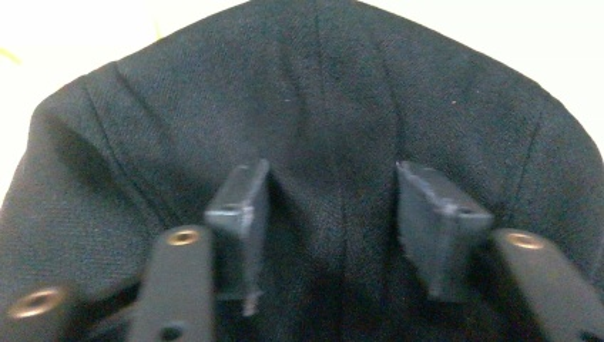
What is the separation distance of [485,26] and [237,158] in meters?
0.20

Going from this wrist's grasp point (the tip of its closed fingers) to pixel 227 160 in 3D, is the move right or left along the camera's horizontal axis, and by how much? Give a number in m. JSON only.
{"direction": "left", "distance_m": 0.040}

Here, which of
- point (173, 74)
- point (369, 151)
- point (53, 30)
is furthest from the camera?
point (53, 30)

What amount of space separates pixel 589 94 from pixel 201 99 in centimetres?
24.6

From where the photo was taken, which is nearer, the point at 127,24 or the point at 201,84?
the point at 201,84

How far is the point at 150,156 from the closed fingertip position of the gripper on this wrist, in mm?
75

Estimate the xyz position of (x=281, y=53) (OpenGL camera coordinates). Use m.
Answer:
(-0.009, 0.056, -0.146)

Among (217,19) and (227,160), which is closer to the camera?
(227,160)

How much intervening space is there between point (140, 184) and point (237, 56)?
0.07m

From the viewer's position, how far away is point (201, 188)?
4.96 inches

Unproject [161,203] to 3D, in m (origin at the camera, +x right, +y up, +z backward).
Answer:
(-0.055, -0.012, -0.123)

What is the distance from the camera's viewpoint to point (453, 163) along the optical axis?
0.407 feet

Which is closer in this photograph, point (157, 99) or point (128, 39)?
point (157, 99)

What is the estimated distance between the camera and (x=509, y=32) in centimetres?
21.2

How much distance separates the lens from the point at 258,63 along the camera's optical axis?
5.72 inches

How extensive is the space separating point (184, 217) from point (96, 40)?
155 mm

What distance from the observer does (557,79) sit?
0.676ft

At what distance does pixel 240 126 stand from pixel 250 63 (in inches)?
1.30

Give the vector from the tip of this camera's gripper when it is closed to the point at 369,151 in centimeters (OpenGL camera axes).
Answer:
(1.9, 1.6, -1.2)

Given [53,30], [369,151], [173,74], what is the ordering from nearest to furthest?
[369,151]
[173,74]
[53,30]

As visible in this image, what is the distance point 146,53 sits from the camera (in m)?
0.15

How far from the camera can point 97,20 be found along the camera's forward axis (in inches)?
7.93

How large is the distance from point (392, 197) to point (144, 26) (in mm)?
193

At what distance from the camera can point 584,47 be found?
0.692 ft

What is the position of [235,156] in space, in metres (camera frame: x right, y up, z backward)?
(-0.027, 0.007, -0.130)

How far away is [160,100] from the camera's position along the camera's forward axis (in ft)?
0.46
